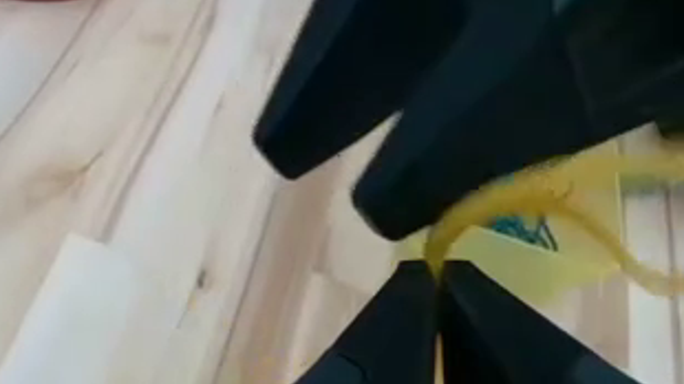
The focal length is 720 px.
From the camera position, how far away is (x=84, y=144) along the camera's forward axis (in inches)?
16.40

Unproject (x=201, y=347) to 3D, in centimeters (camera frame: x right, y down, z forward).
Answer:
(-7.3, 8.1, 38.0)

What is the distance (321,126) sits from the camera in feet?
0.40

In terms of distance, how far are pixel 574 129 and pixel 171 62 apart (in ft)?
1.29

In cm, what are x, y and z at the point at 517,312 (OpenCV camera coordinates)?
(2.1, 1.4, 8.6)

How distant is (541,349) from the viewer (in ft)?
0.25

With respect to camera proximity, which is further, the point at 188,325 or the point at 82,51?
the point at 82,51

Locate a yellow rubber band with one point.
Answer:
(636, 243)

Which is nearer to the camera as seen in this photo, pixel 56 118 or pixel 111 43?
pixel 56 118

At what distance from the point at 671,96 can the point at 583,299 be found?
39.2cm

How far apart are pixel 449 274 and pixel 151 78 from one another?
1.277 feet

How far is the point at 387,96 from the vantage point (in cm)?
13.3

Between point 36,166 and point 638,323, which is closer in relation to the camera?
point 36,166

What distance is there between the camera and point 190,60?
473 millimetres

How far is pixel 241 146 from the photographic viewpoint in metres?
0.45

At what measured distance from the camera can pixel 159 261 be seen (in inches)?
15.60

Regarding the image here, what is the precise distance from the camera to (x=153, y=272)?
392 millimetres

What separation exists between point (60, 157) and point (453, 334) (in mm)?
362
